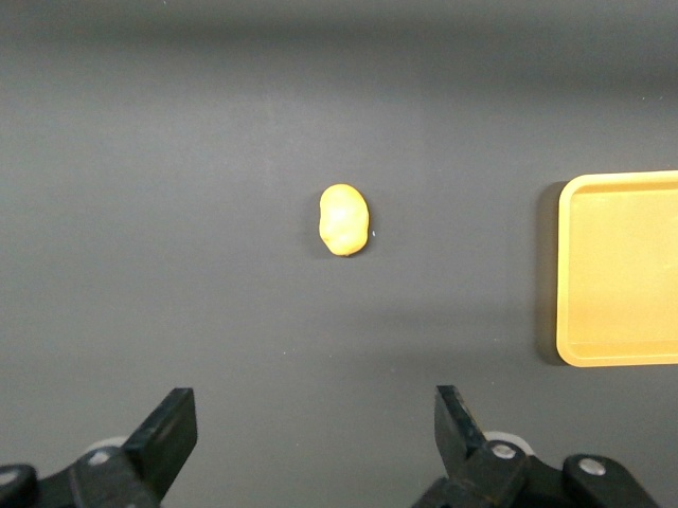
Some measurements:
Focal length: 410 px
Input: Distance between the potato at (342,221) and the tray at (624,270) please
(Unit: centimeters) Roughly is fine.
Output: 40 centimeters.
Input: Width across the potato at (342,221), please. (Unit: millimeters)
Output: 67 millimeters.
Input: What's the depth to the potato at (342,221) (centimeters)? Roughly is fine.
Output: 53 centimeters.
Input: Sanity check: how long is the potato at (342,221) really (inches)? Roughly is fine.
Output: 4 inches.
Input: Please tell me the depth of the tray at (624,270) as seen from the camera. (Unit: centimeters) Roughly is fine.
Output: 57 centimeters.
